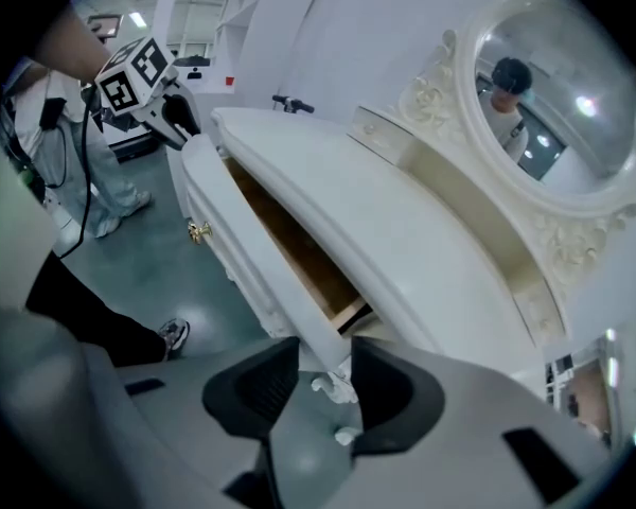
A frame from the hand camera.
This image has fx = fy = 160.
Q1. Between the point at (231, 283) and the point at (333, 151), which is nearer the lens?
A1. The point at (333, 151).

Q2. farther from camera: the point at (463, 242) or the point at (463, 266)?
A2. The point at (463, 242).

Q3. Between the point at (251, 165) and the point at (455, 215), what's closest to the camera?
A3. The point at (251, 165).

